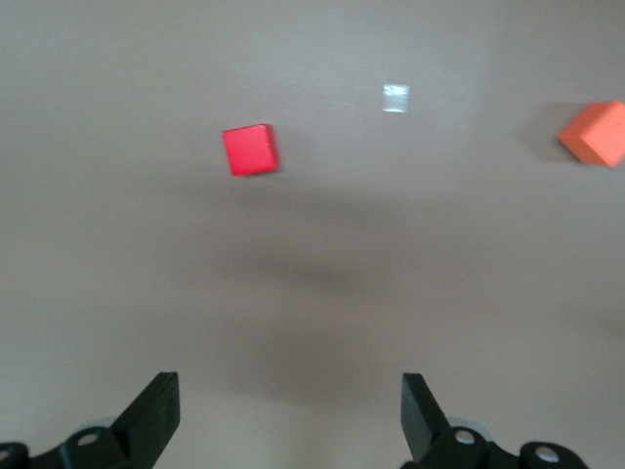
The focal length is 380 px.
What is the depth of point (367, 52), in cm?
42.4
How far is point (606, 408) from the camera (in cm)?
55.2
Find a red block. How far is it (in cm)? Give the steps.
Location: (248, 150)
Edges: (246, 126), (255, 174)
Size in pixels = √((255 - 246)² + (174 - 126)²) = 49 px
Actual size ≈ 5.2 cm
Distance = focal length × actual size / size in pixels = 380 × 5.2 / 49 = 40.3 cm
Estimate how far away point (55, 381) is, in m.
0.56
